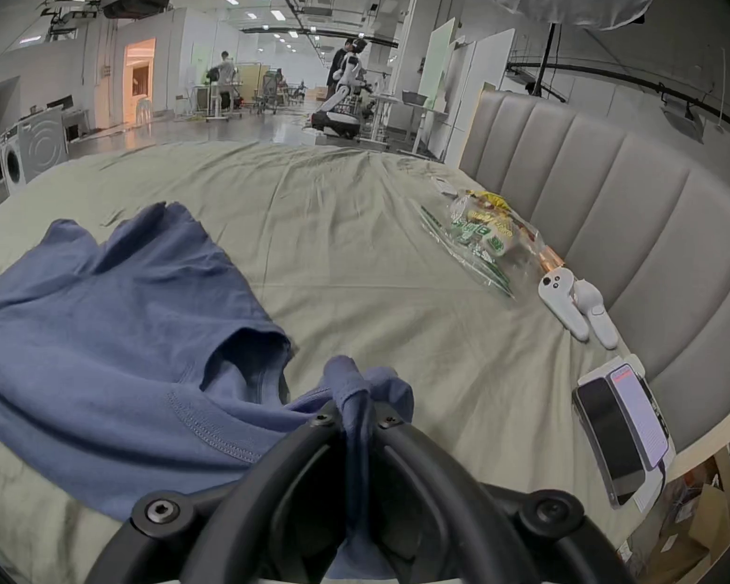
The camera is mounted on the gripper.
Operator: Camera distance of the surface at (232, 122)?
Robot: 3831 mm
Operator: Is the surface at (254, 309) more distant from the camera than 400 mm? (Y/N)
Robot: N
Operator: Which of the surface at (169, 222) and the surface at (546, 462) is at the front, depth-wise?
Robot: the surface at (546, 462)
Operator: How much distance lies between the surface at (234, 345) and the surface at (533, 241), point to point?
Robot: 469 mm
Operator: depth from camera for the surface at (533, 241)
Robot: 403 mm
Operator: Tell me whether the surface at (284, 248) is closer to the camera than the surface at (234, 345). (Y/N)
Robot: N
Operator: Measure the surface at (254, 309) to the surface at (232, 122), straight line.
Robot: 5280 mm
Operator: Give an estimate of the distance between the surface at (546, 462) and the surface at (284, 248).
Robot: 387 mm
